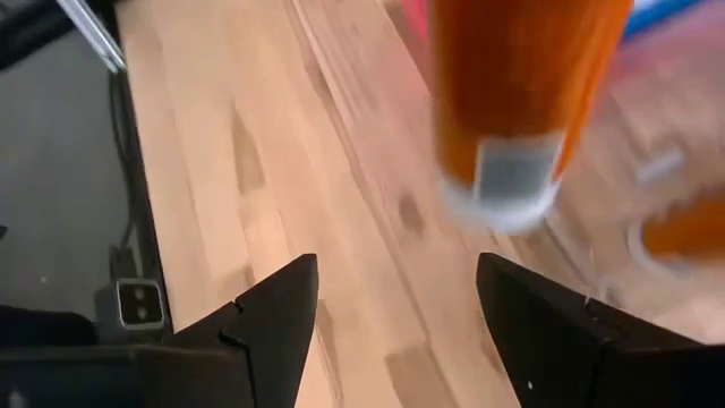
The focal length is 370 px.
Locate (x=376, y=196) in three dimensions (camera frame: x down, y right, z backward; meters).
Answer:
(-0.008, 0.009, -0.330)

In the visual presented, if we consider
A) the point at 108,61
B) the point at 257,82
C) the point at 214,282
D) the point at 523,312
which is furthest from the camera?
the point at 108,61

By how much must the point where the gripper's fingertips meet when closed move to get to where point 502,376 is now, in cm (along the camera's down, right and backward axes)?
(10.7, 8.9, -15.8)

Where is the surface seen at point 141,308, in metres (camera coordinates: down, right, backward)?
(0.091, -0.199, -0.321)

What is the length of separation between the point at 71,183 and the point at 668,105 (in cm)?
60.6

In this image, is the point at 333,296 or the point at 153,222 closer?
the point at 333,296

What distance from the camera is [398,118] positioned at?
0.345m

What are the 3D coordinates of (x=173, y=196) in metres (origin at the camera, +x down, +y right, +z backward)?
(-0.010, -0.204, -0.387)

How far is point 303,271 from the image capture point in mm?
90

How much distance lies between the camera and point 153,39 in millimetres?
461

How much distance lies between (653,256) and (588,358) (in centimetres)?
22.6

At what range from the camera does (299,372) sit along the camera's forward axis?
8.7 centimetres

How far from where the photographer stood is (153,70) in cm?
44.6

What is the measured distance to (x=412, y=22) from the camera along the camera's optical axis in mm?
371

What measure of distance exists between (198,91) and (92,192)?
167mm

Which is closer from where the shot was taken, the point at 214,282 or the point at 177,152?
the point at 214,282

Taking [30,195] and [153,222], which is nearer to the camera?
[153,222]

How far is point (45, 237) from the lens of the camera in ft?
1.358

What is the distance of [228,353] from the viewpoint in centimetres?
5.4

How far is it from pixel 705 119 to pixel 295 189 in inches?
13.41

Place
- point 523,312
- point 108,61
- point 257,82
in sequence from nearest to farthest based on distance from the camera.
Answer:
point 523,312, point 257,82, point 108,61

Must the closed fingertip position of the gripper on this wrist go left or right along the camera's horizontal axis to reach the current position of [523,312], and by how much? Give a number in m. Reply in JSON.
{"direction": "right", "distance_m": 0.024}

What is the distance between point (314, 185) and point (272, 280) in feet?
0.879

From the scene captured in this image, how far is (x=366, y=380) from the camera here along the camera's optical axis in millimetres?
290

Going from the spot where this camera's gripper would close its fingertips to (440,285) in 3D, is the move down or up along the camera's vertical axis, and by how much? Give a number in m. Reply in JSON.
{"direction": "down", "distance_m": 0.045}

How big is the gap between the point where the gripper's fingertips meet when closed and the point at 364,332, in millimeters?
209

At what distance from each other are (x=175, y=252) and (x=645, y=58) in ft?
1.516
